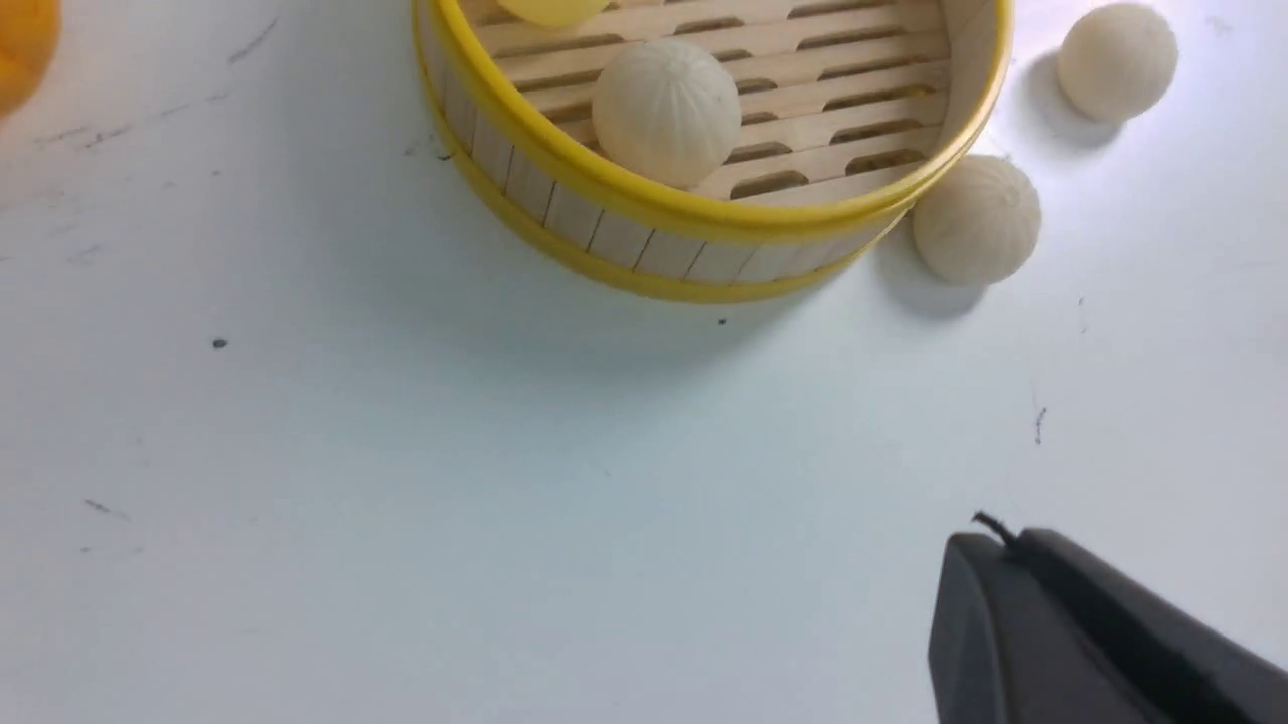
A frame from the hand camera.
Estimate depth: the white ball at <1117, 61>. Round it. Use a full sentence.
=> Seen from the camera, the white ball at <1117, 61> lies at a depth of 40 cm.
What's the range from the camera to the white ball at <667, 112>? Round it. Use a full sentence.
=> The depth of the white ball at <667, 112> is 30 cm.
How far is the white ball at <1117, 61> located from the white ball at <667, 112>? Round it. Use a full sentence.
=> A string stretched from the white ball at <1117, 61> to the white ball at <667, 112> would measure 22 cm.
